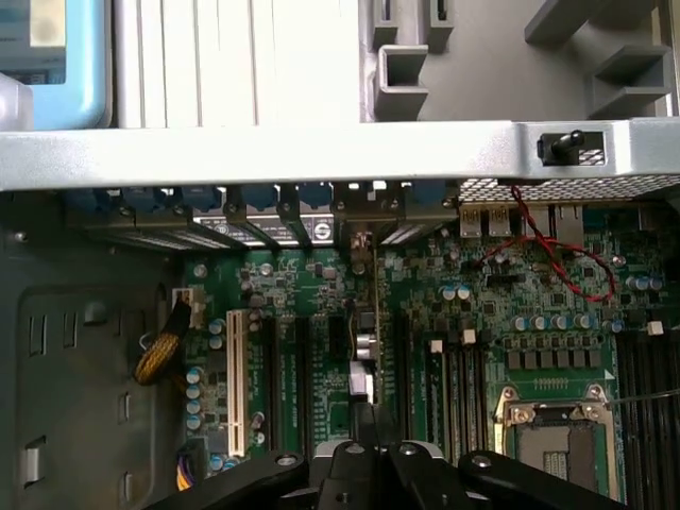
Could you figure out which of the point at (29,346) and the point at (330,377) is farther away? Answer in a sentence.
Of the point at (29,346) and the point at (330,377), the one farther from the camera is the point at (330,377).

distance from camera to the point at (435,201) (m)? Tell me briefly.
The point at (435,201) is at a depth of 0.160 meters.

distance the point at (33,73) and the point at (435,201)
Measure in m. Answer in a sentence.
Between the point at (33,73) and the point at (435,201), the distance is 0.269 meters.

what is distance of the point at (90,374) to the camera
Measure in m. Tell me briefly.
The point at (90,374) sits 0.175 meters from the camera.

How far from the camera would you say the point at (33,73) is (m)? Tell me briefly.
The depth at the point at (33,73) is 0.262 meters.

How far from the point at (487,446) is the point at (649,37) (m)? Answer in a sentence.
The real-world distance between the point at (649,37) and the point at (487,446) is approximately 0.305 meters.

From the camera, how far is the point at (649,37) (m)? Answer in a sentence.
From where the picture was taken, the point at (649,37) is about 0.294 meters away.

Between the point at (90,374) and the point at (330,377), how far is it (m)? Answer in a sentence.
Going straight from the point at (330,377) to the point at (90,374) covers 0.136 meters.

